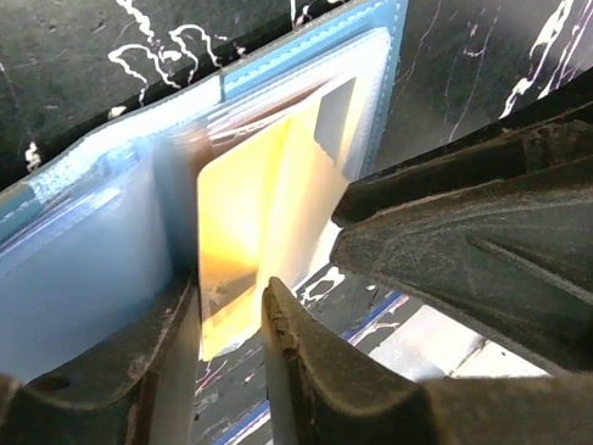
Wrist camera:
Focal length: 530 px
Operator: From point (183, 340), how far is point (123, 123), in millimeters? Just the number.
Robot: 44
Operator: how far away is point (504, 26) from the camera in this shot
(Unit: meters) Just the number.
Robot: 0.20
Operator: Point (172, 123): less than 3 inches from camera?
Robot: no
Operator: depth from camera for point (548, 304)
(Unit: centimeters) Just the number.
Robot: 15
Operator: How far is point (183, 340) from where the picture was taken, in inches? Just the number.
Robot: 4
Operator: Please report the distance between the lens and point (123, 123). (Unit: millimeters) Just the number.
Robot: 98
